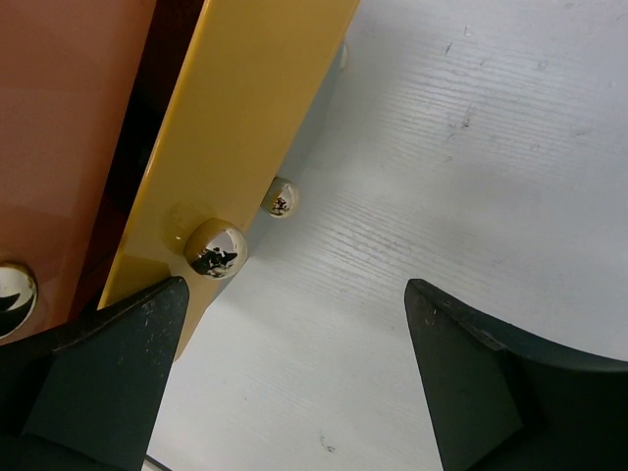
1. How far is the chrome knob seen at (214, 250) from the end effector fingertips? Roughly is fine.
Roughly 34 mm
